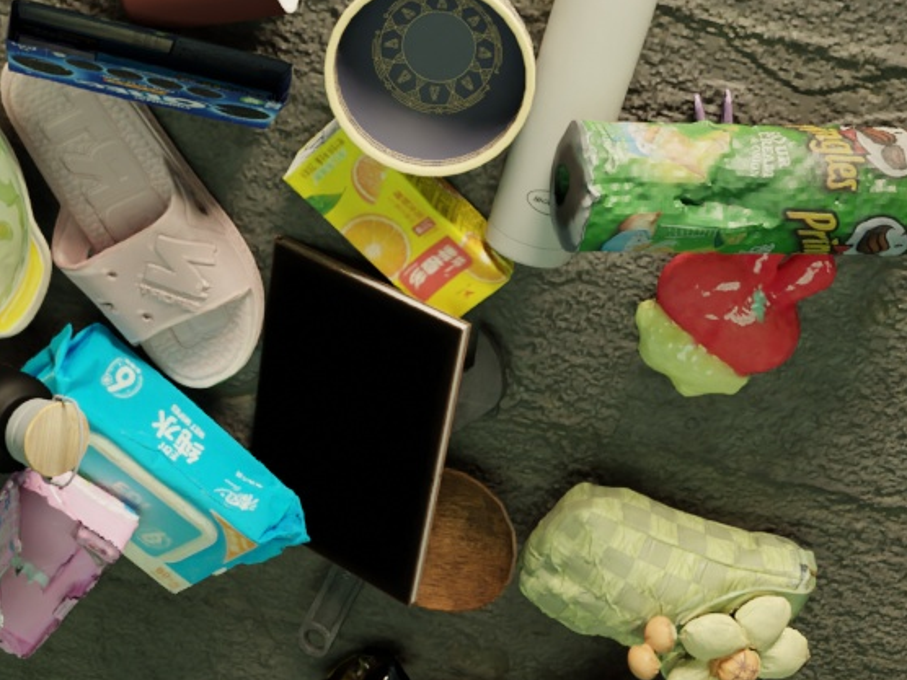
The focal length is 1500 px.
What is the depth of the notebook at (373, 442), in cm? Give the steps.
Edges: (280, 237), (413, 602)
Real size ≈ 24.3 cm
Size in pixels = sqrt((413 - 280)^2 + (602 - 237)^2) = 388 px
Distance = focal length * real size / size in pixels = 1500 * 24.3 / 388 = 93.9 cm
